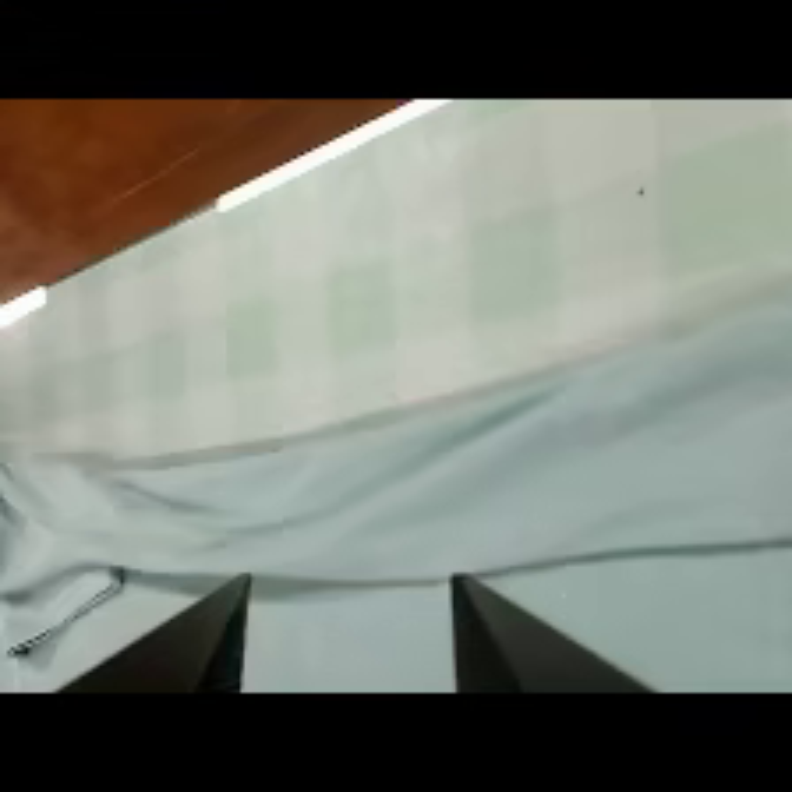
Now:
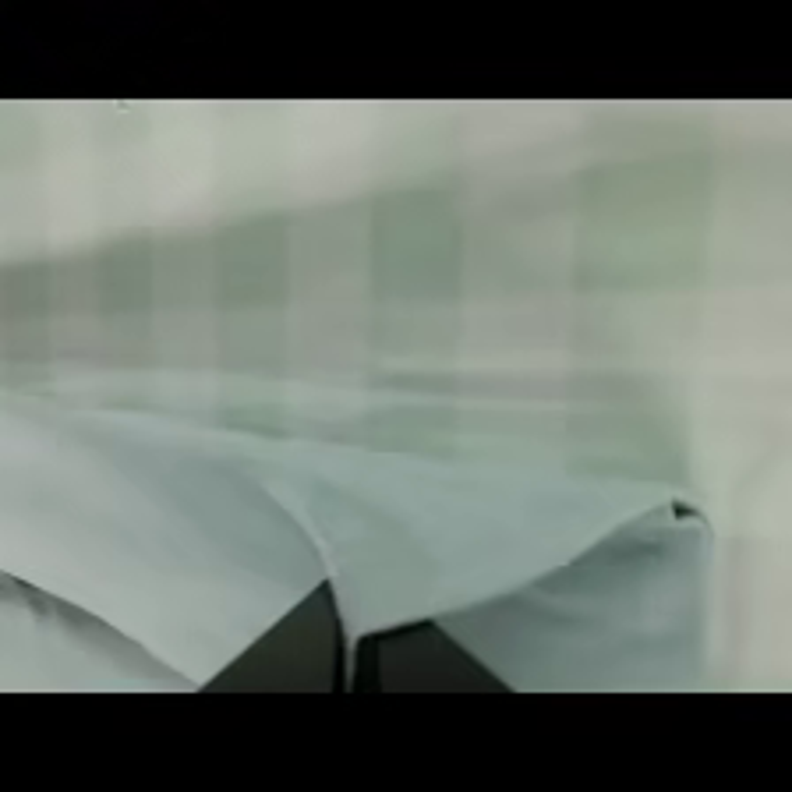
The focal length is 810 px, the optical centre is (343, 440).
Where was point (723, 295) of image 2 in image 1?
out of view
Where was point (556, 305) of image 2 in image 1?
[671, 527]
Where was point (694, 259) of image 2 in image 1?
out of view
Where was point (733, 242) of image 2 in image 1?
out of view
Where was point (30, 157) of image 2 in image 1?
[178, 386]
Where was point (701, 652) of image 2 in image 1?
out of view
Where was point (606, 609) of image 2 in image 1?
out of view
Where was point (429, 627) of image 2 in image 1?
on the gripper
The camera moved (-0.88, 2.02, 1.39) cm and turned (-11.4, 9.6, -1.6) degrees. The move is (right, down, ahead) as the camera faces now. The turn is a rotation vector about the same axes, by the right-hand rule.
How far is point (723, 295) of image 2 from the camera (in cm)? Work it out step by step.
Same point in image 1: out of view, so can't triangulate
Depth ≈ 23.5 cm
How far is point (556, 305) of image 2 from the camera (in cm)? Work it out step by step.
Same point in image 1: (671, 527)
Lens distortion: small
Without the rotation = (671, 527) rotated by (11.4, -9.6, 1.6) degrees = (521, 371)
Parallax in y = 371 - 305 = 66 px
Pixels from centre = 371 - 440 = -69 px
Depth = (focal length · move down - pixels from centre · move ahead) / parallax = (810 · 2.02 - (-69) · 1.39) / 66 = (1636.2 - (-95.91)) / 66 = 1732.11 / 66 = 26.2 cm
